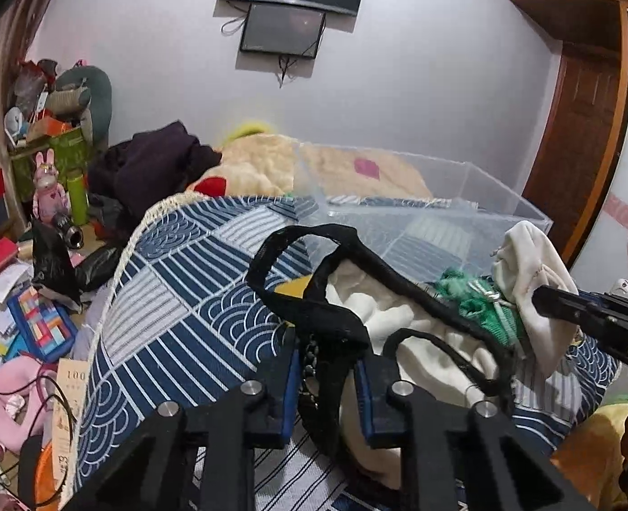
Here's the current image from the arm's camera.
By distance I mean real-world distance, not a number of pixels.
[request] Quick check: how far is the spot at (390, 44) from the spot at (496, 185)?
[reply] From the spot at (390, 44) to the spot at (496, 185) it is 1.47 meters.
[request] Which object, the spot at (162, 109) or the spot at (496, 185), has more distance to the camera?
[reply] Measured from the camera, the farther of the spot at (162, 109) and the spot at (496, 185) is the spot at (162, 109).
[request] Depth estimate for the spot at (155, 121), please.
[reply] The spot at (155, 121) lies at roughly 1.25 meters from the camera.
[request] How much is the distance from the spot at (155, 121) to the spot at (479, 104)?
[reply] distance from the spot at (155, 121) to the spot at (479, 104) is roughly 2.06 meters
